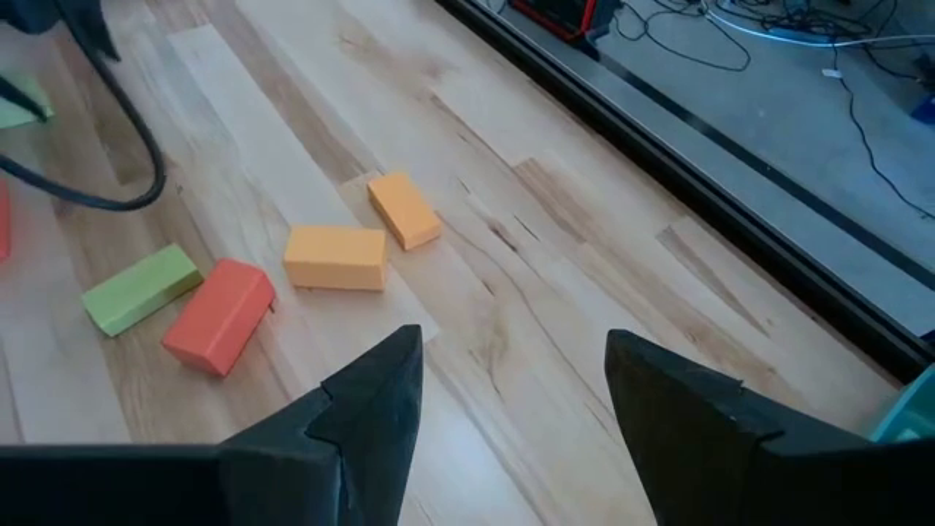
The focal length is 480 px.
Q: If the photo were rotated 360 degrees, which side would the orange block near x=206, y=338 end up on, left or right?
a) left
b) right
A: a
Q: If the camera pans steadily, which direction, left or right, makes the green block near x=164, y=275 drop out of view soonest?
a) left
b) right
A: b
